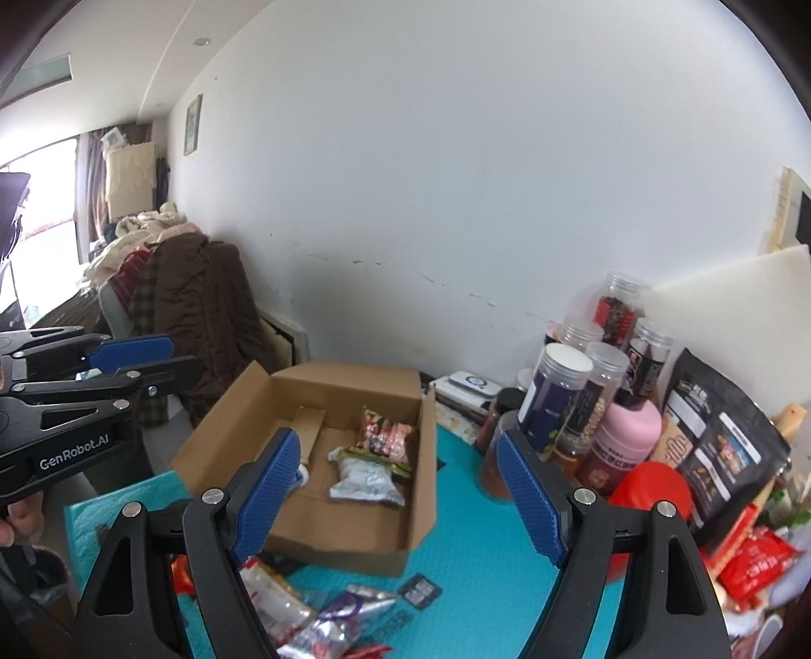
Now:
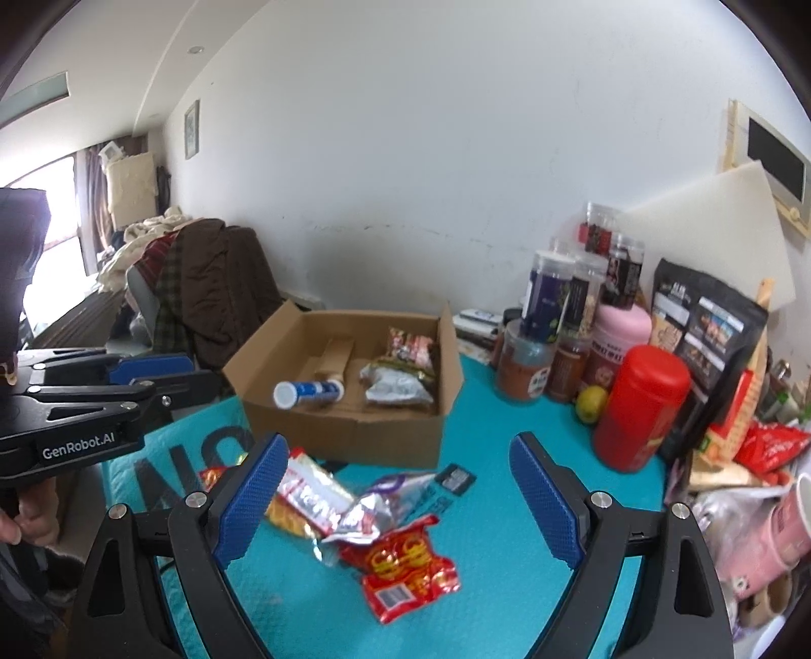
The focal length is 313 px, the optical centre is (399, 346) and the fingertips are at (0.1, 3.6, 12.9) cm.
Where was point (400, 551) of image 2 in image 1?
out of view
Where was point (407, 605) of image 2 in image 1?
out of view
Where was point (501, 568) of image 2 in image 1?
out of view
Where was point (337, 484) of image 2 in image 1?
[293, 594]
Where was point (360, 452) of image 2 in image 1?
[319, 561]
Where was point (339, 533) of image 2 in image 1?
[293, 648]
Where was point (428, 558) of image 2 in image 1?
out of view
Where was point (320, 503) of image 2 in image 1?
[273, 616]
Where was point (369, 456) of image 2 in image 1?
[329, 564]
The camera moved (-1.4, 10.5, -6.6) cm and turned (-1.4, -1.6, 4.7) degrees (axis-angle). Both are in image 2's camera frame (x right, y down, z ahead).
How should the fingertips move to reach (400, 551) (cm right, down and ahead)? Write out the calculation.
In image 1: out of view, so can't triangulate
Depth ≈ 23.0 cm
Right of the camera ≈ 0.0 cm
Down from the camera ≈ 17.8 cm
From the fingertips = (right, down, depth) − fingertips = (0.0, 17.8, 23.0) − (0.1, 3.6, 12.9) = (-0.1, 14.2, 10.1) cm
Between the fingers? no
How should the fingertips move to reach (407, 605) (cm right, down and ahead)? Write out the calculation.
In image 1: out of view, so can't triangulate
Depth ≈ 19.6 cm
Right of the camera ≈ 0.6 cm
Down from the camera ≈ 21.8 cm
From the fingertips = (right, down, depth) − fingertips = (0.6, 21.8, 19.6) − (0.1, 3.6, 12.9) = (0.5, 18.2, 6.7) cm
Between the fingers? no
